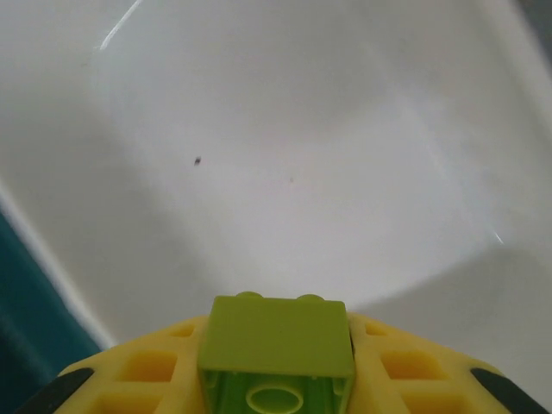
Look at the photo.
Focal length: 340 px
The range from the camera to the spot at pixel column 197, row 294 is 16.8 centimeters.
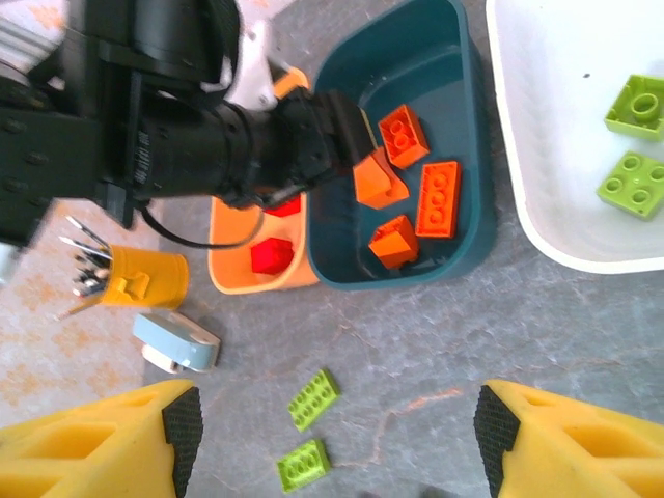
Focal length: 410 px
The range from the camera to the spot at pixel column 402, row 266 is 36.9 centimeters.
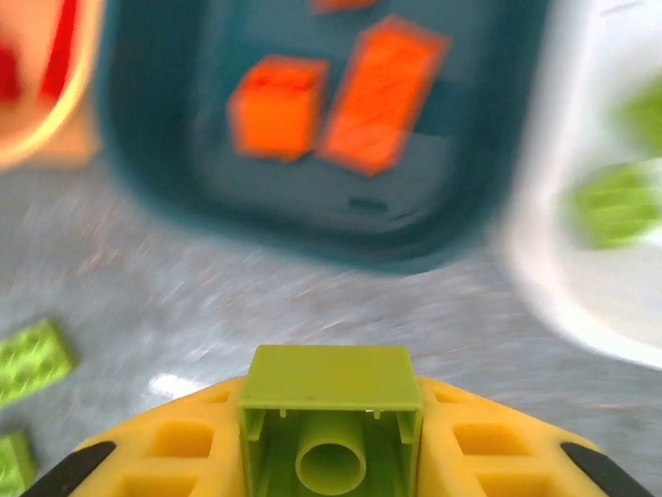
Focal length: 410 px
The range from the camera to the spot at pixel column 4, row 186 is 22.3 centimeters.
